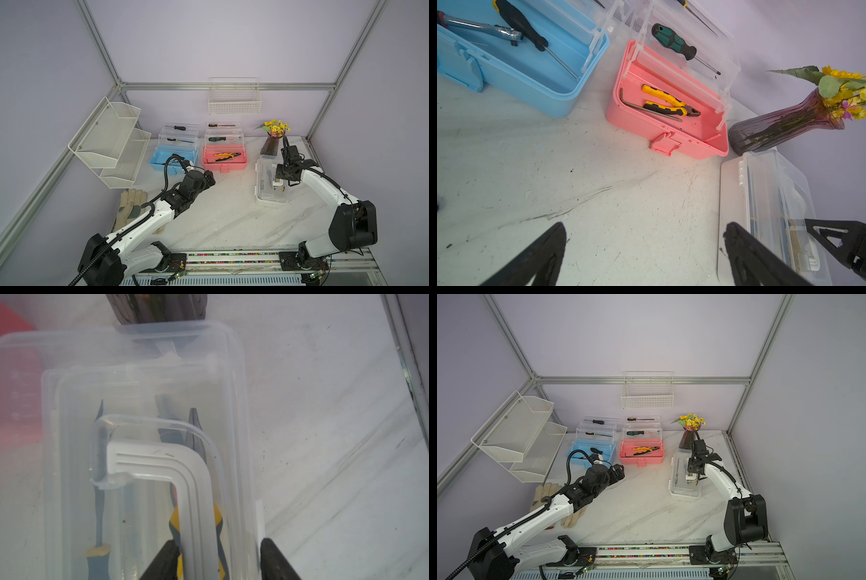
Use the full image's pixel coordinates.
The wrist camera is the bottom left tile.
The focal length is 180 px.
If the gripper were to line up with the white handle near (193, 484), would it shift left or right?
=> left
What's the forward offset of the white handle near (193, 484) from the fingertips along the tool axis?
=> 0.015 meters
